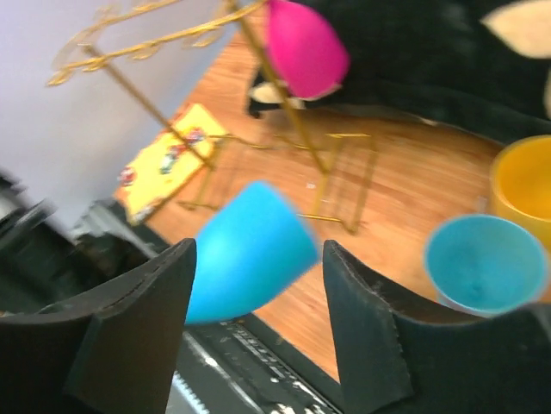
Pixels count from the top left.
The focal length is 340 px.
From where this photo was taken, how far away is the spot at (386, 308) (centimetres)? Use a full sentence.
The spot at (386, 308) is at a depth of 7.5 centimetres.

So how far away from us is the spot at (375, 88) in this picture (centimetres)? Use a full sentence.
Measured from the camera, the spot at (375, 88) is 44.0 centimetres away.

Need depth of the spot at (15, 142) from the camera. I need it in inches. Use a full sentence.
The estimated depth of the spot at (15, 142) from the camera is 27.0 inches.

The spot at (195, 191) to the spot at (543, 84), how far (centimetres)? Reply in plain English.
Straight-line distance, the spot at (195, 191) to the spot at (543, 84): 57.5 centimetres.

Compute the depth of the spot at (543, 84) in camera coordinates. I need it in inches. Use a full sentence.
The spot at (543, 84) appears at a camera distance of 12.5 inches.

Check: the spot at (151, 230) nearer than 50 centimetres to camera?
no

